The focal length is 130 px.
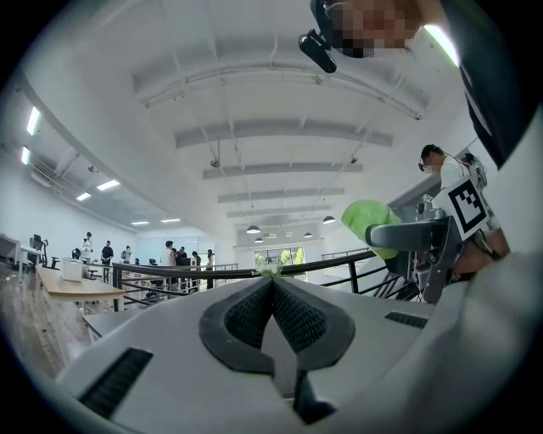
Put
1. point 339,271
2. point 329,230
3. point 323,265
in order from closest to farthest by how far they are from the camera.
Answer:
1. point 323,265
2. point 339,271
3. point 329,230

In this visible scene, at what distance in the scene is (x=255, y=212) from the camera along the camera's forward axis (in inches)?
247.54

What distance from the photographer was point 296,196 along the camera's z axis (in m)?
5.208

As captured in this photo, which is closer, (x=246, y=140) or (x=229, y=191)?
(x=246, y=140)

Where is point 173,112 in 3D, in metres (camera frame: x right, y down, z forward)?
(-1.777, -1.882, 1.621)

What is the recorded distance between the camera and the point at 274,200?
18.342 feet

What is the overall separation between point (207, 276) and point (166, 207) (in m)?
2.045

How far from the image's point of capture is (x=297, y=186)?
16.308 ft

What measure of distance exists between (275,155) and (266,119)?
46.92 inches

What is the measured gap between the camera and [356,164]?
3.799 meters

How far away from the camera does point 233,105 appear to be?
1.828 metres

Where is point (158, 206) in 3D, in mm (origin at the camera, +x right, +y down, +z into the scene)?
(-2192, -166, 2029)

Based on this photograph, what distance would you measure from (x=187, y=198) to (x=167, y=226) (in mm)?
3416

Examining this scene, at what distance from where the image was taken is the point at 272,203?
19.297 feet

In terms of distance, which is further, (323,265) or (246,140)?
(246,140)

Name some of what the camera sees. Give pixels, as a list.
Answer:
- cabbage (364, 215)

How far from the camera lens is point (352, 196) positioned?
5.008 meters

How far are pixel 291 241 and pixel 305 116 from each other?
584.6 centimetres
